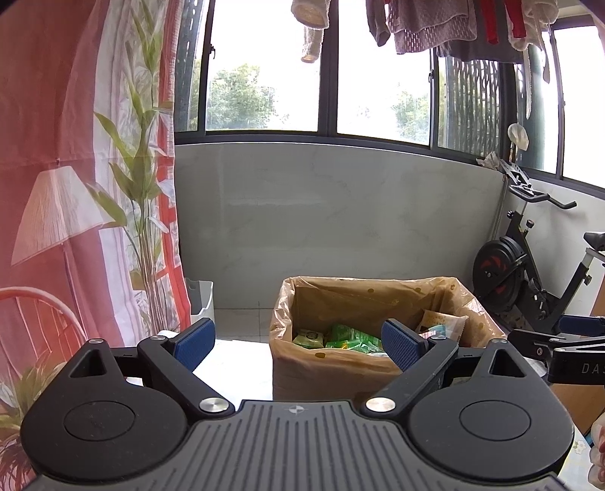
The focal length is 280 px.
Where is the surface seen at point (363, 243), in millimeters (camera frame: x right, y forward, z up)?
(396, 1653, 78)

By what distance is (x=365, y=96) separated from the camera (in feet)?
4.876

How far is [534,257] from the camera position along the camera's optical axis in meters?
1.367

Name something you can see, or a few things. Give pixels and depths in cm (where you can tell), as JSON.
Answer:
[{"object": "white bin", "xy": [203, 296]}, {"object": "tan plastic bag", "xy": [377, 372], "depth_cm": 27.3}]

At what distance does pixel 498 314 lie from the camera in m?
1.496

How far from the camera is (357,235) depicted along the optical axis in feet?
5.352

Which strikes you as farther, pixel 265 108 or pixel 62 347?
pixel 265 108

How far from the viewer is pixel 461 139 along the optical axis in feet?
5.471

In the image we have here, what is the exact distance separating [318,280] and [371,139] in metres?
1.391

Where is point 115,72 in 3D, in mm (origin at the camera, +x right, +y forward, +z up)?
(-362, 392, 369)

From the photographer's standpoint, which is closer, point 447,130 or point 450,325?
point 450,325

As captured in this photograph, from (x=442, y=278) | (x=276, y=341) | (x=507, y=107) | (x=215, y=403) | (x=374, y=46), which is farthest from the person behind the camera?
(x=507, y=107)

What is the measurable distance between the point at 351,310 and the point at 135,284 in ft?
1.604

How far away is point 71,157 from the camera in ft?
1.097

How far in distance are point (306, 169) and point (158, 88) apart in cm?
96.8

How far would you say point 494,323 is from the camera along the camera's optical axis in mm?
318

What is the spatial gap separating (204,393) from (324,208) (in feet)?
4.996

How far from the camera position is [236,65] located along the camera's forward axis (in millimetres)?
1322
